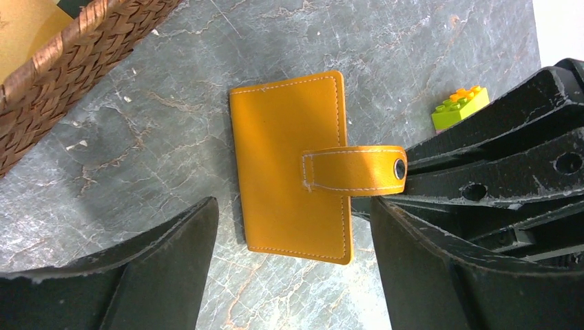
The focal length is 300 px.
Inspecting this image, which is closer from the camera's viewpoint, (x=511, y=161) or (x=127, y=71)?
(x=511, y=161)

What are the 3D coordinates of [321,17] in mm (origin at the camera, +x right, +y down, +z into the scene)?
(19, -117, 233)

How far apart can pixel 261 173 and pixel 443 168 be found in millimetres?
100

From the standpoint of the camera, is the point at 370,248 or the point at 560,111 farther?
the point at 370,248

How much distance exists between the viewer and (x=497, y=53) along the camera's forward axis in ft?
1.347

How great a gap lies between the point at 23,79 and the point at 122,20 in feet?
0.135

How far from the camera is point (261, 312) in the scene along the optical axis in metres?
0.210

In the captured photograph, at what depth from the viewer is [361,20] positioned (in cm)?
25.8

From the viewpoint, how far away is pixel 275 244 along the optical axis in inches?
7.22

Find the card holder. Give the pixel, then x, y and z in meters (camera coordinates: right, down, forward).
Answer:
(289, 166), at (-0.004, 0.000, 0.170)

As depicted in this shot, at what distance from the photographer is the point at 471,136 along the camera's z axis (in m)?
0.137

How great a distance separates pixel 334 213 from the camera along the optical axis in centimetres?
15.8

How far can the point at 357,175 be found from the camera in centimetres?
12.8

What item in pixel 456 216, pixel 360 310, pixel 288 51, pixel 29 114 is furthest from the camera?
pixel 360 310

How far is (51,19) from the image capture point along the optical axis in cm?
12.8

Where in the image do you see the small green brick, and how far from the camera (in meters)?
(461,106), 0.305 meters

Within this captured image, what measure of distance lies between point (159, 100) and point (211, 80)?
0.034 metres

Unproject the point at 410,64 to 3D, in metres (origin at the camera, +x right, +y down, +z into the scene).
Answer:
(0.114, -0.102, 0.298)

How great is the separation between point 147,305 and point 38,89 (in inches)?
2.89
